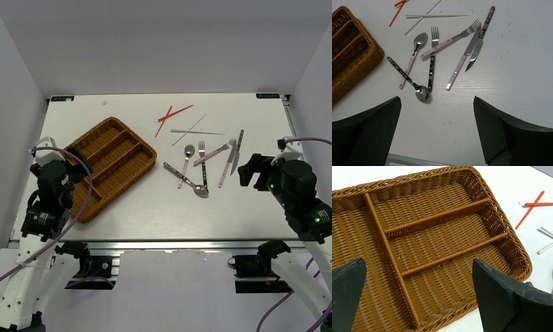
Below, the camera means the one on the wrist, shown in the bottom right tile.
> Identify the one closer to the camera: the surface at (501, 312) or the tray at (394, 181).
That's the surface at (501, 312).
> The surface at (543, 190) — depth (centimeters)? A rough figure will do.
Around 61 centimeters.
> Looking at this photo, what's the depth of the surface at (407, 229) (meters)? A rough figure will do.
It's 0.37 meters away.
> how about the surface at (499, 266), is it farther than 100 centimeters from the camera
No
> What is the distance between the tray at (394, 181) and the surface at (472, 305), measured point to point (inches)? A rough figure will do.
Approximately 11 inches.
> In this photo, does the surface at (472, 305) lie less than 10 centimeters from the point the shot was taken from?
No
